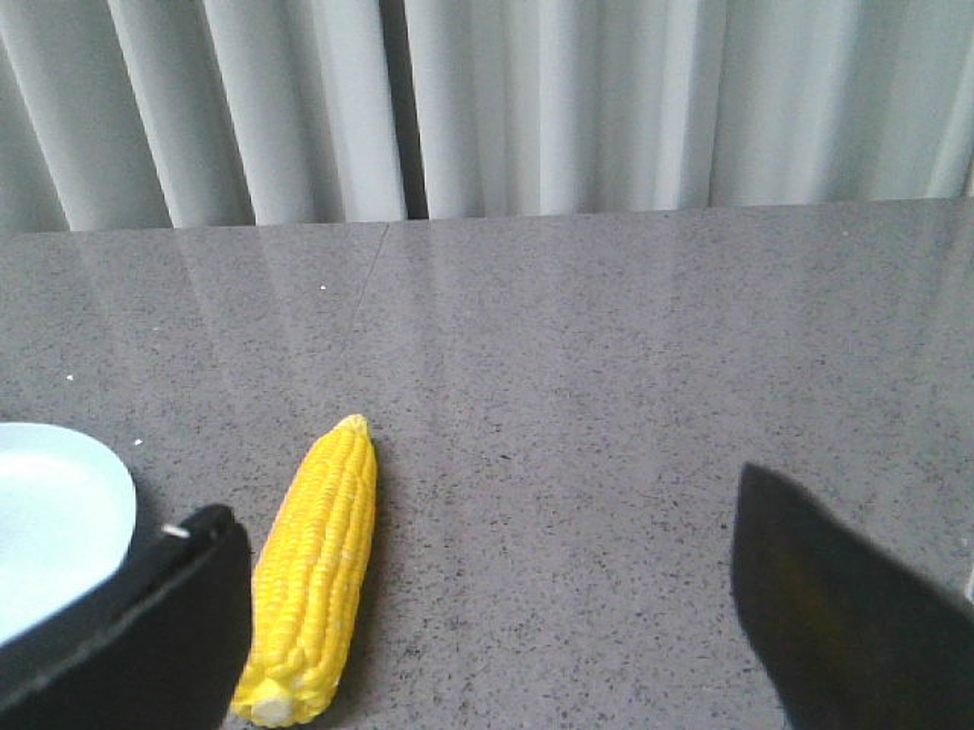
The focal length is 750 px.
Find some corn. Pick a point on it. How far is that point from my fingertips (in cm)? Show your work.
Where the fingertips would meet: pixel (501, 552), depth: about 11.7 cm
Corn: pixel (309, 571), depth: about 31.5 cm
Forward = object depth - fingertip depth = 31.5 - 11.7 = 19.8 cm
Right of the fingertips: about -7.5 cm
Down from the fingertips: about 6.2 cm
Total distance = sqrt(forward^2 + right^2 + down^2) = sqrt(19.8^2 + (-7.5)^2 + 6.2^2) = 22.1 cm
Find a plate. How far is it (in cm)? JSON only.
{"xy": [66, 485], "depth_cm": 43.0}
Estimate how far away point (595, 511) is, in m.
0.400
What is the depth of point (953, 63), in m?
0.663
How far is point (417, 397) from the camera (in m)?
0.498
